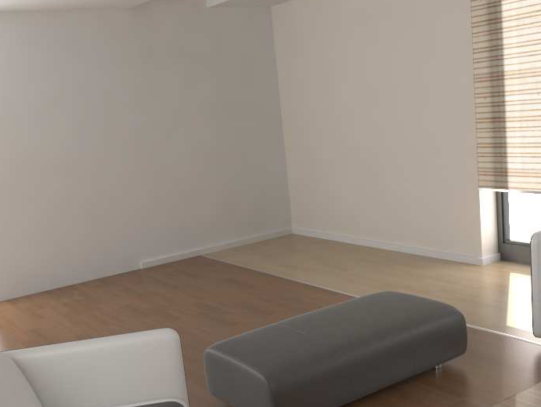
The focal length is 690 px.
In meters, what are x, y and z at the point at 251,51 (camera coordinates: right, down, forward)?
(-0.20, -1.63, 7.55)

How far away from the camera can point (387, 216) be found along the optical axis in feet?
21.8

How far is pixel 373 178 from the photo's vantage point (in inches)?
265

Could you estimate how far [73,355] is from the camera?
272 centimetres

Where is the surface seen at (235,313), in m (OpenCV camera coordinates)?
(-0.26, 0.82, 5.14)

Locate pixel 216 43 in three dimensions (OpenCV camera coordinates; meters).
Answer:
(-0.56, -1.66, 7.31)

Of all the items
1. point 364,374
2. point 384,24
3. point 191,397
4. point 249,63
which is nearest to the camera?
point 364,374

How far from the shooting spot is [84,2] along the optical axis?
6.11 metres

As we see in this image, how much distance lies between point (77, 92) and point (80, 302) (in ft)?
6.48

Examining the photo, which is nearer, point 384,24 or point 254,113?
point 384,24

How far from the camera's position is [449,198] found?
598 centimetres

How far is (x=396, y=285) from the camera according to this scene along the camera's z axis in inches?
215

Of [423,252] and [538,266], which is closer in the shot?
[538,266]

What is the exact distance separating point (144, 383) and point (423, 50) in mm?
4174

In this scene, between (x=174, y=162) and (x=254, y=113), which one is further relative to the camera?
(x=254, y=113)

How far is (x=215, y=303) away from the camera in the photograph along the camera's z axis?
5.47m

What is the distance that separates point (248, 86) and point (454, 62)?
8.32 ft

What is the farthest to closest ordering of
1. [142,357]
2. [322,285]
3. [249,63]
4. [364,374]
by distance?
[249,63] → [322,285] → [364,374] → [142,357]

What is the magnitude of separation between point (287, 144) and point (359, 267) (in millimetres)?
2159

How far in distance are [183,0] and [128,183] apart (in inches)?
75.5

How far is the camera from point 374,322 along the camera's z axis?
11.7 ft

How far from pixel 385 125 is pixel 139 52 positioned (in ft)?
8.14

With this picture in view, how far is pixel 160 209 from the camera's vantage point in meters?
7.06
